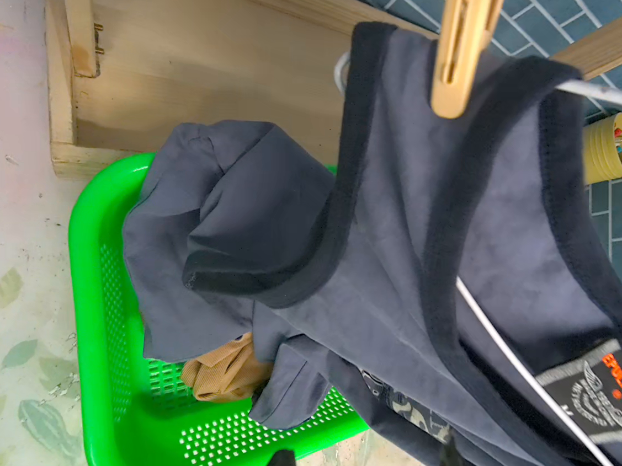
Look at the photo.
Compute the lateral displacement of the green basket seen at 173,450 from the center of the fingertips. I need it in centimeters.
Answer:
Left 17.2 centimeters
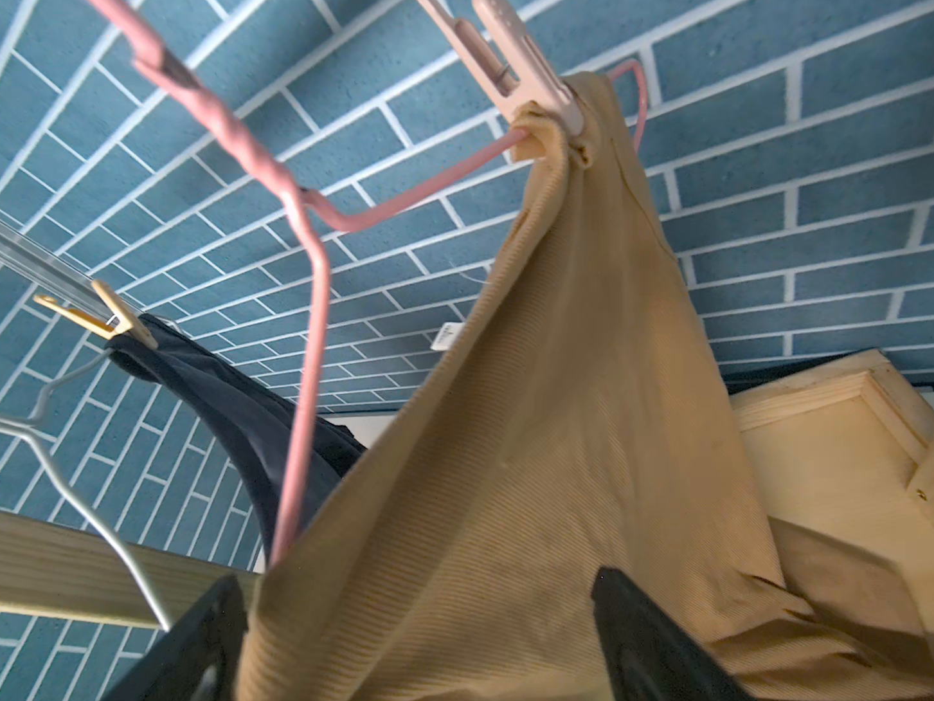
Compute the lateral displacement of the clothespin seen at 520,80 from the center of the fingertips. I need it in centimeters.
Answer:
Right 3.5 centimeters
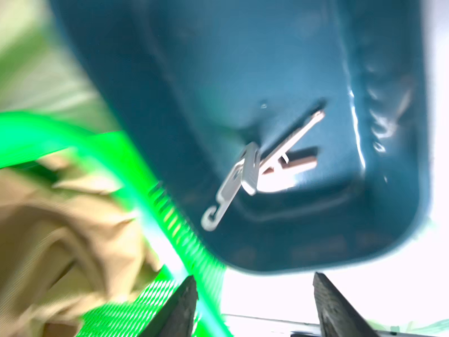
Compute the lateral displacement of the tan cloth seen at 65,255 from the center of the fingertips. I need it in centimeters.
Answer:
Left 21.7 centimeters
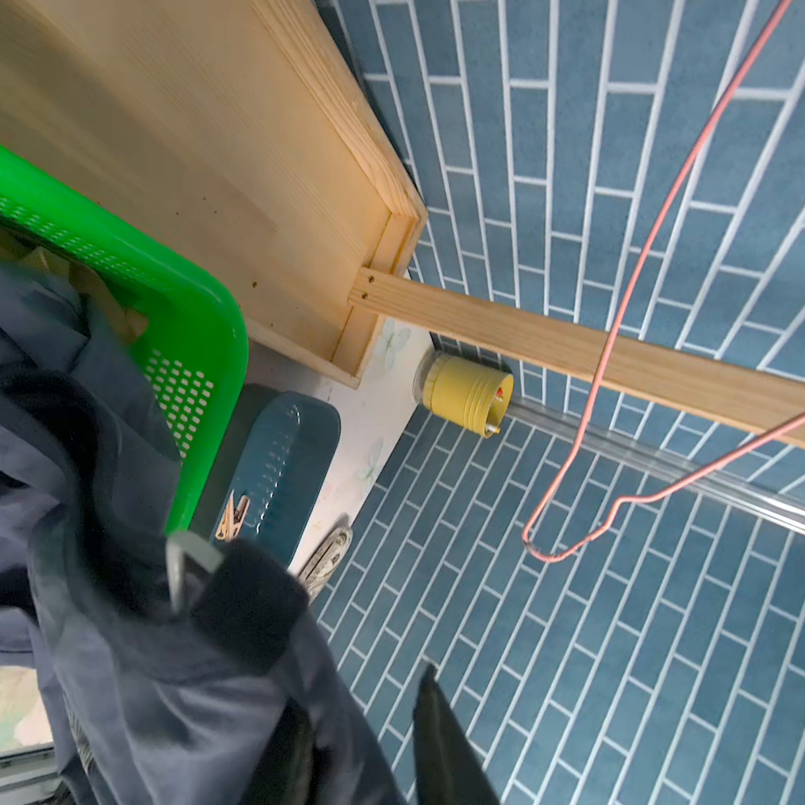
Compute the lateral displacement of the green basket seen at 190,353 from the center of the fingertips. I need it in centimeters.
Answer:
Left 14.1 centimeters
